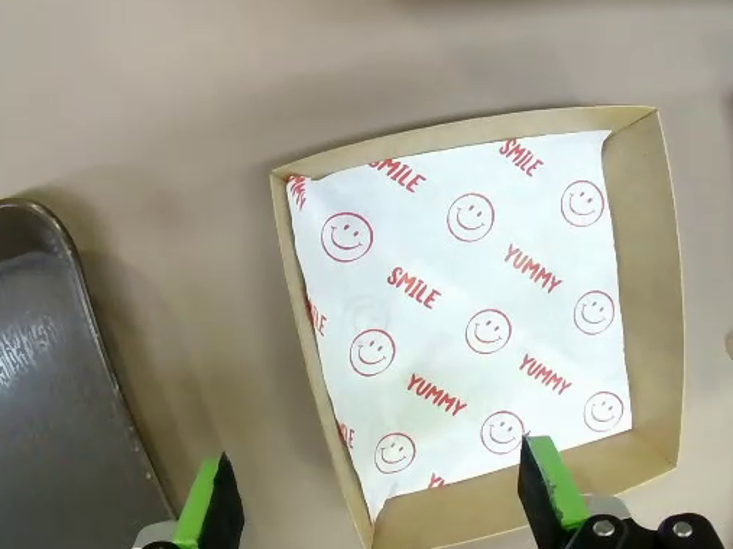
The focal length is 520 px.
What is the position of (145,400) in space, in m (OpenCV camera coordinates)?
(-0.088, 0.049, 0.191)

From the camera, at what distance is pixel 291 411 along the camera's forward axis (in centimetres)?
19.4

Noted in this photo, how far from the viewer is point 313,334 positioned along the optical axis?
18.1 cm

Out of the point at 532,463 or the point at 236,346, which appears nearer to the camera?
the point at 532,463

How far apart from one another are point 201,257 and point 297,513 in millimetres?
112

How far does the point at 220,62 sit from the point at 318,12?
0.039 meters

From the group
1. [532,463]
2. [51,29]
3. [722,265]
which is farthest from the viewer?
[722,265]

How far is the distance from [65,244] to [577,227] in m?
0.182

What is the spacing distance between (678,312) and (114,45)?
0.230 metres

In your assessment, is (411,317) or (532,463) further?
(411,317)

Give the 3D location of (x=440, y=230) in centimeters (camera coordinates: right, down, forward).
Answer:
(2.6, -1.6, 18.4)

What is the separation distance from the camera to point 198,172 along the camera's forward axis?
178 mm

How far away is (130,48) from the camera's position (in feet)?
0.554

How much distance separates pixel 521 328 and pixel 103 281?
6.33 inches

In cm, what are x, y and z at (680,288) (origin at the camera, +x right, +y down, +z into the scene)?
(11.0, 0.4, 16.1)

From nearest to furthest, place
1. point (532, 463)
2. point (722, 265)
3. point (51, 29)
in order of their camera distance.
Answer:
point (532, 463) → point (51, 29) → point (722, 265)

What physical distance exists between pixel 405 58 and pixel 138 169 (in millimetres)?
104

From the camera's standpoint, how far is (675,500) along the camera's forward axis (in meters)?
0.214

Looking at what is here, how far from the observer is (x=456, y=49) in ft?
0.574

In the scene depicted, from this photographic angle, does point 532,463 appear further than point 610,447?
No

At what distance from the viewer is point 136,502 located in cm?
19.5

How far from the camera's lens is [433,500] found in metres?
0.197

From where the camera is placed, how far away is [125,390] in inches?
7.46
